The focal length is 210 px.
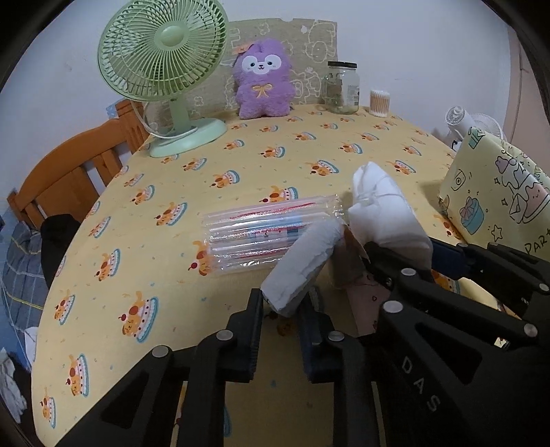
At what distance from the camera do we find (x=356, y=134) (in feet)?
1.055

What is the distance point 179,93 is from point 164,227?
0.775ft

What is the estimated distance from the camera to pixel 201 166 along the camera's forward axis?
10.72 inches

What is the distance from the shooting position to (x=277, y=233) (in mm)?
146

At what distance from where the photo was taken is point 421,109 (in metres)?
0.519

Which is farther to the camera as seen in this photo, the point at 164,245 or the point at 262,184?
the point at 262,184

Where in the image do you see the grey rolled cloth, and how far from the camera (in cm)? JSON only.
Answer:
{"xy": [303, 264], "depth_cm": 10.0}

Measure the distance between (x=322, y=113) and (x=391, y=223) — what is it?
1.446 ft

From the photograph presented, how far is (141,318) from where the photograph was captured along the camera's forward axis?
0.124 m

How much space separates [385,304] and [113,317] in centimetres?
18.2

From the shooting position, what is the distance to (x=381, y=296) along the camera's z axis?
111 mm

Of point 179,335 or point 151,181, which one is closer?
point 179,335

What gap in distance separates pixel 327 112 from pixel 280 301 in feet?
1.618

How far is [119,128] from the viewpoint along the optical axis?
0.408 meters

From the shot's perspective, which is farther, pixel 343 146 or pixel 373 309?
pixel 343 146

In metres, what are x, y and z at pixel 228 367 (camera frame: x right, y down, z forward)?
(-0.017, 0.045, 0.064)

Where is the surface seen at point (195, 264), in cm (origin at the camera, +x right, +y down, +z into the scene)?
(-6.3, 1.9, 15.6)

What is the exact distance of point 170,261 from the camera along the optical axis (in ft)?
0.521
